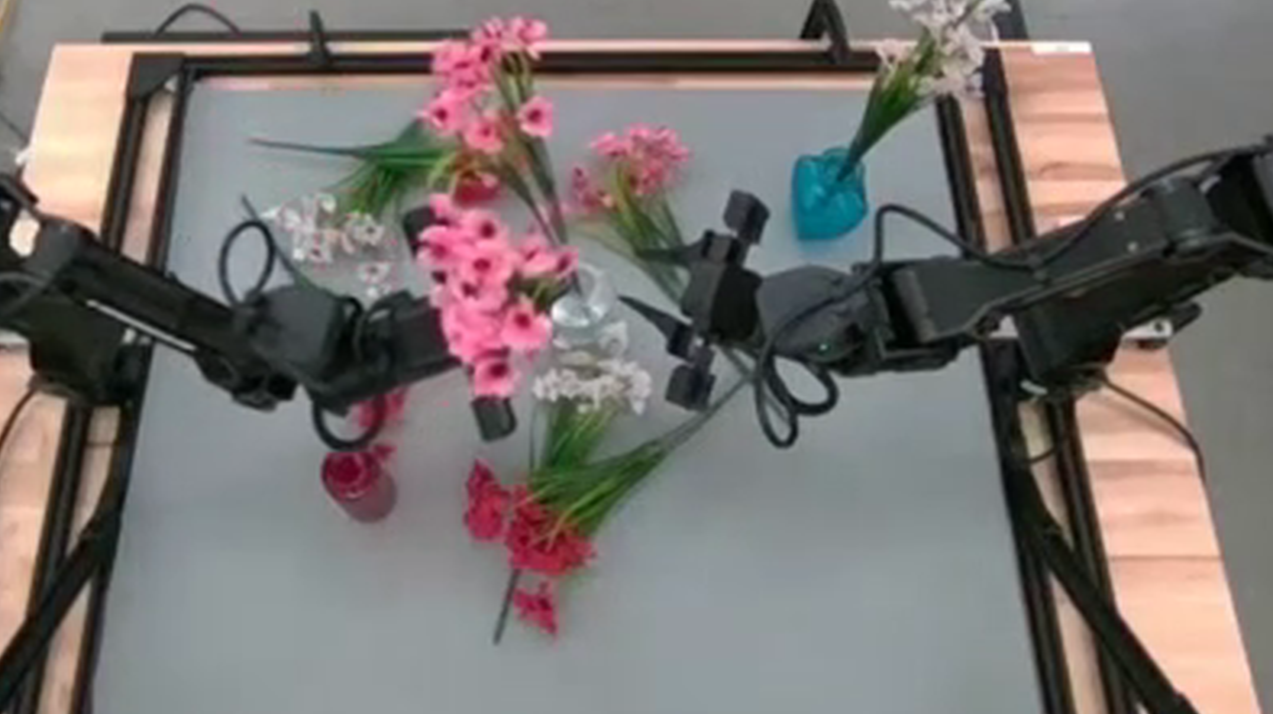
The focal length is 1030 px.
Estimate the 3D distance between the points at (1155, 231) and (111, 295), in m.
0.704
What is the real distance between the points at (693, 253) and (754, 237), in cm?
5.2
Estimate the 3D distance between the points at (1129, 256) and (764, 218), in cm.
27.1
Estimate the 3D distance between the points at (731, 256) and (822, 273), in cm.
13.6
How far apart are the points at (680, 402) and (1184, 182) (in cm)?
38.6
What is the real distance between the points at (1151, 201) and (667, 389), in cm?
36.9
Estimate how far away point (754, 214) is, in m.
0.839
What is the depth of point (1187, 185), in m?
0.679
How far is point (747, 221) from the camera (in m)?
0.837
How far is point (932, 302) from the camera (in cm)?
75.6
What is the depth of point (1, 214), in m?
0.724
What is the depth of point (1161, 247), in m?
0.677
